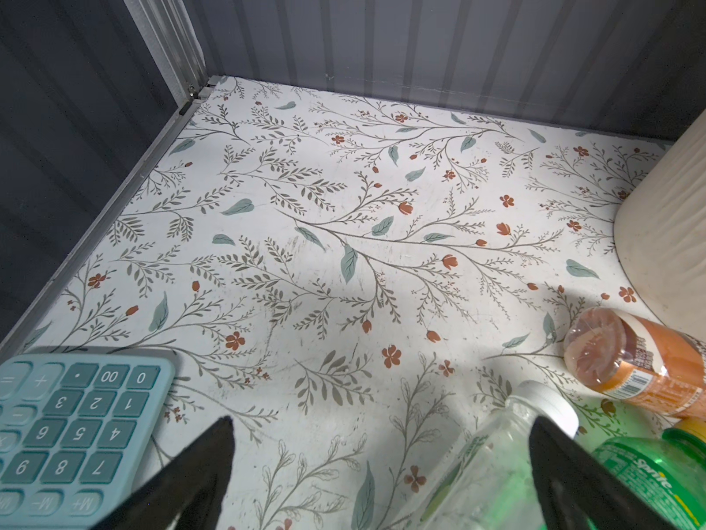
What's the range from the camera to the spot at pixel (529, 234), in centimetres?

approx. 29.6 centimetres

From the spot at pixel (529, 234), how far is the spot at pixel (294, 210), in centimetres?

approx. 24.7 centimetres

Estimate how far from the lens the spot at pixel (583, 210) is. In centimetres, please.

approx. 31.1 centimetres

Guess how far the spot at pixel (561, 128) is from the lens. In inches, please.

approx. 15.0 inches

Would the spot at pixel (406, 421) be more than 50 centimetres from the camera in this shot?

no

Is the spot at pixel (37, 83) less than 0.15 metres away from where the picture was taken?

no

